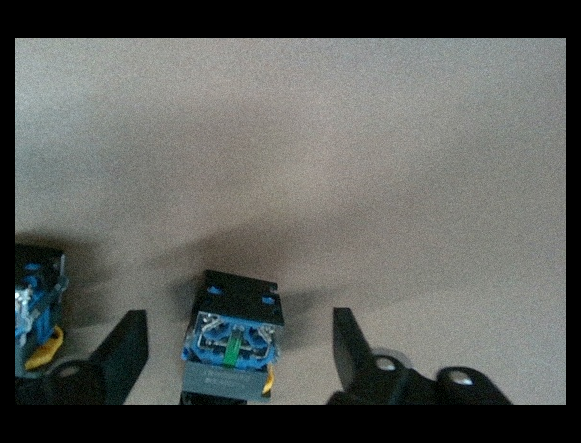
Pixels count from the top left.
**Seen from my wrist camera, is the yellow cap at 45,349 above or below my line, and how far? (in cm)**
Down 0.3cm.

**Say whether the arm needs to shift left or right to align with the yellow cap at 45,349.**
Left.

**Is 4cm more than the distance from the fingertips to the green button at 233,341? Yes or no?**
Yes.

